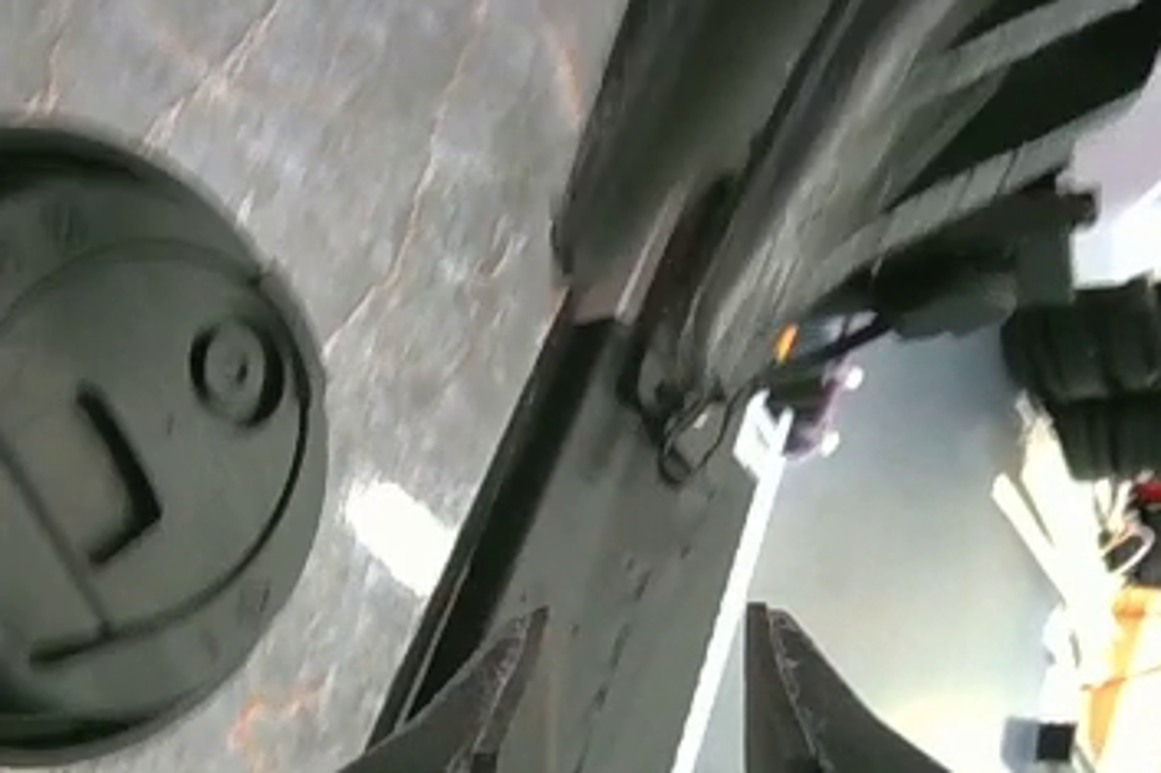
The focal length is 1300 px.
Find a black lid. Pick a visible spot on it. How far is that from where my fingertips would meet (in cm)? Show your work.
Where the fingertips would meet: at (645, 636), depth ≈ 14.9 cm
Black lid: at (1, 389), depth ≈ 15.9 cm
Ahead = object depth - fingertip depth = 15.9 - 14.9 = 1.0 cm
Right of the fingertips ≈ -8.0 cm
Down from the fingertips ≈ -2.9 cm
Distance = √(ahead² + right² + down²) = √(1.0² + (-8.0)² + (-2.9)²) = 8.6 cm
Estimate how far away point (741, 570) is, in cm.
53.2
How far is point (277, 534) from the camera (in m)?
0.20
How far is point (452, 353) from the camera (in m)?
0.39
